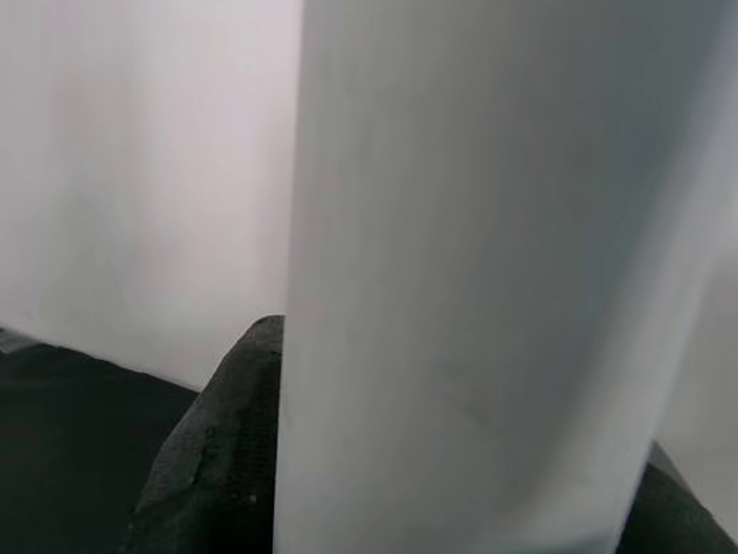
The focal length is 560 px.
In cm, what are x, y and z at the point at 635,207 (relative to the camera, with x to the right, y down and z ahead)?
(3.0, -0.8, 6.4)

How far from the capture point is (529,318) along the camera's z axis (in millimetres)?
64

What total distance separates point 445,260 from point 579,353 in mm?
19

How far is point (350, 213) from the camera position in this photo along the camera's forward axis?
0.227ft

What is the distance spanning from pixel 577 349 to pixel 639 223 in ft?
0.053

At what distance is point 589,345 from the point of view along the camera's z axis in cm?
6.7

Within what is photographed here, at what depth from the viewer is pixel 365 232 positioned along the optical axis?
0.224 feet

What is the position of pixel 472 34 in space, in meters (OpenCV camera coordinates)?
(0.011, -0.025, 0.059)

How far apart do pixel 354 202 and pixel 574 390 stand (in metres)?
0.034

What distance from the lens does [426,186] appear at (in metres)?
0.064

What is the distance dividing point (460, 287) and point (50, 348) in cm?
53.9

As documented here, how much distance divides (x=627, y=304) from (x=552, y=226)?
1.6cm

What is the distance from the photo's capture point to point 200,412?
0.067 metres

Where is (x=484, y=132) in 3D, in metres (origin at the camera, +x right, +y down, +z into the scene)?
(0.012, -0.015, 0.061)

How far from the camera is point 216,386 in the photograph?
71mm

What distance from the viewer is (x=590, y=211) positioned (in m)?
0.063

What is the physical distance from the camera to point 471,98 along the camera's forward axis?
0.199 ft
